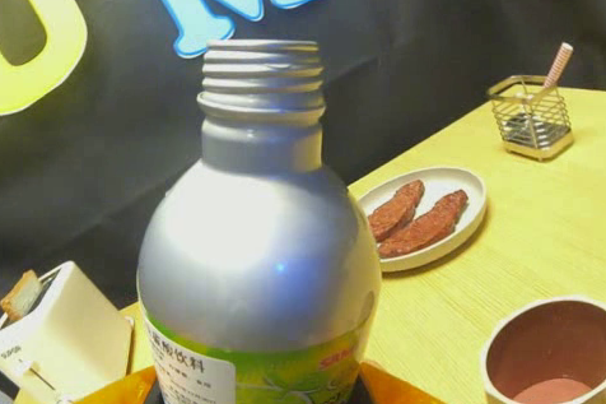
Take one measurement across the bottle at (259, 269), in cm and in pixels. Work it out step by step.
True size ≈ 5.8 cm
Edges: (139, 295), (376, 245)
Apparent size = √((376 - 139)² + (295 - 245)²) = 242 px
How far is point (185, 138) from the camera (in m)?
0.691
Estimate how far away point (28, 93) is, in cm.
61.3
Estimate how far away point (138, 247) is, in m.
0.716
